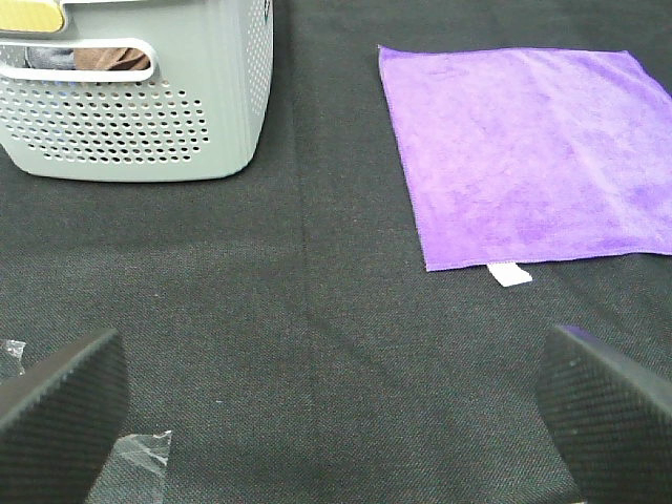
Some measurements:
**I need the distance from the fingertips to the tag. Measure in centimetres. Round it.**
Approx. 34 cm.

